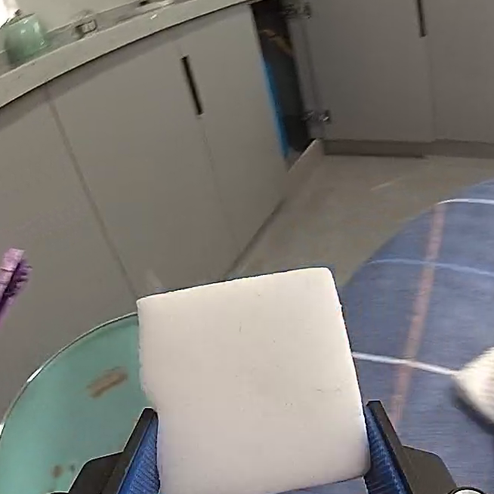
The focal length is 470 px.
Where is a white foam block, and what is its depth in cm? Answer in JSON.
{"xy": [248, 371], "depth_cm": 11.4}
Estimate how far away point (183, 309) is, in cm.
12.1
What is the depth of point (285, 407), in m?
0.110
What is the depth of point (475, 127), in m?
1.533
